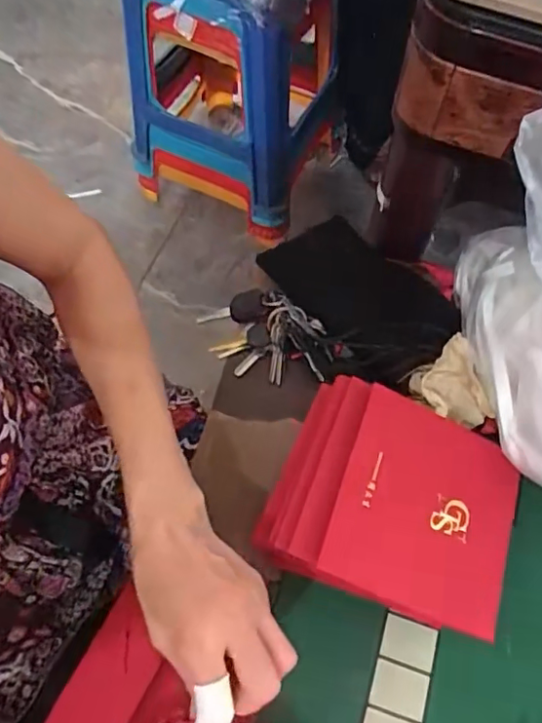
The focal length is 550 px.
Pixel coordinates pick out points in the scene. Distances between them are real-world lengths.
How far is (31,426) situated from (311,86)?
3.317 ft

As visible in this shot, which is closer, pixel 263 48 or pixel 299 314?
pixel 299 314

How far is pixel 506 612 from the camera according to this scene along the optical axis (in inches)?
16.29

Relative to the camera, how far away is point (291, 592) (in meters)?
0.427

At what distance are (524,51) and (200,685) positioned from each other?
1.431ft

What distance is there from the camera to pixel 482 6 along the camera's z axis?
34.3cm

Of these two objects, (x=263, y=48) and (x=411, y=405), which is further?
(x=263, y=48)

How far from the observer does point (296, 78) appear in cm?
110.8

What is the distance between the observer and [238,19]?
0.802m

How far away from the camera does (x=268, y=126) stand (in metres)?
1.002

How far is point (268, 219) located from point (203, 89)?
0.386 meters

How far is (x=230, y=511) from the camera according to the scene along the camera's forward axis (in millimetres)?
467

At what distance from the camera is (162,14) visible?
841mm

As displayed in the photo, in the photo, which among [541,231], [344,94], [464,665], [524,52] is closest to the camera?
[541,231]

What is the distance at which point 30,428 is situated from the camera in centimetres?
38.9

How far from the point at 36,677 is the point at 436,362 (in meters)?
0.431

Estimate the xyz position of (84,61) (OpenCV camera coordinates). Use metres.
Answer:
(-0.494, -0.799, 1.447)

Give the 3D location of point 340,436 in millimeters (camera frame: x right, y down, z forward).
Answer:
(54, 57, 422)

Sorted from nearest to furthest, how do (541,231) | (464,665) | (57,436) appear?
(541,231) → (464,665) → (57,436)

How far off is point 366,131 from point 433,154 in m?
0.871

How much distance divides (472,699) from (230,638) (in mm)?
208

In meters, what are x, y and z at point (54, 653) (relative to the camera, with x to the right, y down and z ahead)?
(-0.186, 0.250, 0.495)

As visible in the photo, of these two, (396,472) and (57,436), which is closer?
(396,472)
